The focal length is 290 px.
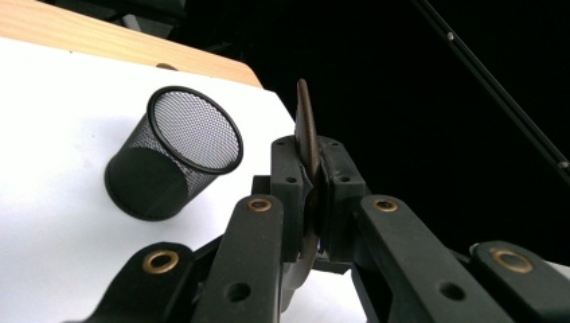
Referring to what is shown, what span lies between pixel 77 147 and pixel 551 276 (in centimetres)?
32.3

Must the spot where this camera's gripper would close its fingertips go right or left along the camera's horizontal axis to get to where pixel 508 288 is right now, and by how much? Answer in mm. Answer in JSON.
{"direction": "right", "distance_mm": 32}

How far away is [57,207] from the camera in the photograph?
0.23m

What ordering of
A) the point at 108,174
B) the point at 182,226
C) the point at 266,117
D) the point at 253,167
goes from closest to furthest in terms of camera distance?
the point at 108,174, the point at 182,226, the point at 253,167, the point at 266,117

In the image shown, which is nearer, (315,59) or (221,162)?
(221,162)

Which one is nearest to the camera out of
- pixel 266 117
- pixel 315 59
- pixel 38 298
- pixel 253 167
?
pixel 38 298

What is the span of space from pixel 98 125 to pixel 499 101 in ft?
3.71

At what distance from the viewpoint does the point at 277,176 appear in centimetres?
8.9

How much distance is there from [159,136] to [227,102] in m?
0.29

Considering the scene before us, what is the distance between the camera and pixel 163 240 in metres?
0.28

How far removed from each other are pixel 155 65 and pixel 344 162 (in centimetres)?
43.1

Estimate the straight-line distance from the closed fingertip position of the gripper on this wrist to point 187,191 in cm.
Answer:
17.2

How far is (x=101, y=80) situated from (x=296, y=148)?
31.4 cm

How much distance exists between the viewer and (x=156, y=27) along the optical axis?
1.55m

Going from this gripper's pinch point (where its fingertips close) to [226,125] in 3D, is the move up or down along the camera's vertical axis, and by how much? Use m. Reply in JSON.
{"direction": "up", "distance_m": 0.037}

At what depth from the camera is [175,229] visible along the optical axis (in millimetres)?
291

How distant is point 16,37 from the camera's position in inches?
12.10

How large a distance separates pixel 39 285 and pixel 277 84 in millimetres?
1366

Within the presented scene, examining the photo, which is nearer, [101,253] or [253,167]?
[101,253]

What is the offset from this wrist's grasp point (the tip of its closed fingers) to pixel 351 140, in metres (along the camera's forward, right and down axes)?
(1.171, 0.282, -0.095)

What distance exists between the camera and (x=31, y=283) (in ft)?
0.64

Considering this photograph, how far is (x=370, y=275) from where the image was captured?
0.08 metres

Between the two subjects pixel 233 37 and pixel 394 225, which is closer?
pixel 394 225

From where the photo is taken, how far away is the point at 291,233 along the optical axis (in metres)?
0.09

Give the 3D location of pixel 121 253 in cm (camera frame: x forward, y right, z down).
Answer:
(24.3, -13.7, 7.7)

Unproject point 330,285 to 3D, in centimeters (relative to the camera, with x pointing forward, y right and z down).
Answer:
(41.2, 6.4, 17.6)

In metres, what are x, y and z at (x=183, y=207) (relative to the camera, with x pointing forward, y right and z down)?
(0.311, -0.108, 0.049)
